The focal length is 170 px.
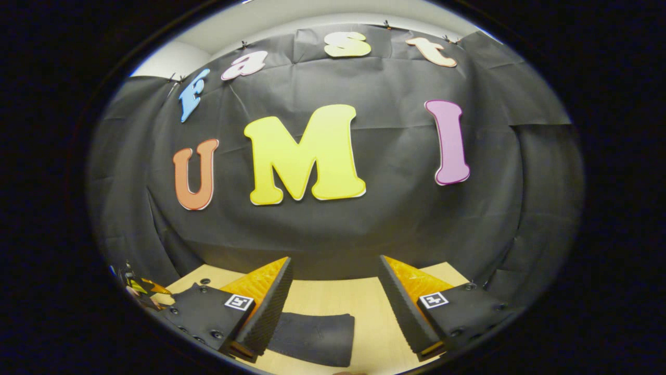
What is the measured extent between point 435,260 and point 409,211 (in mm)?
301

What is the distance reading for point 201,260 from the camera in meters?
0.55

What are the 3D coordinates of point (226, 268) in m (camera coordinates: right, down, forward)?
(-0.510, 0.411, 0.588)

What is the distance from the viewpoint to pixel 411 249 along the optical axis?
52.8cm

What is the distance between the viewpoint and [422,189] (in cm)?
48.0

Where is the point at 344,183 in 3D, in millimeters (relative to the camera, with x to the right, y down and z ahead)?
(31, -29, 498)

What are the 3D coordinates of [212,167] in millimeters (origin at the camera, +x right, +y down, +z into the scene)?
(-471, -106, 513)

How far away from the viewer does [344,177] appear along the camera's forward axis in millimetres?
496

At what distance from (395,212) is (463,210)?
0.30 meters

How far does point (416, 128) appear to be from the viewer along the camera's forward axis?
45.8 centimetres

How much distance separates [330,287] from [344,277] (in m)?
0.07

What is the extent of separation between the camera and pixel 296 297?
497mm

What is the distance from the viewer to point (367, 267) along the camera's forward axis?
0.56 meters

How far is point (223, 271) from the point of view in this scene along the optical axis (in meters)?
0.62

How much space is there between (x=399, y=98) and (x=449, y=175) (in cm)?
35.0

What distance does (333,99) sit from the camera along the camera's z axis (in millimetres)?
485

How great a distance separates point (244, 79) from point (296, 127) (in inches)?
15.76

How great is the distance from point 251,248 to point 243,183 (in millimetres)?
283
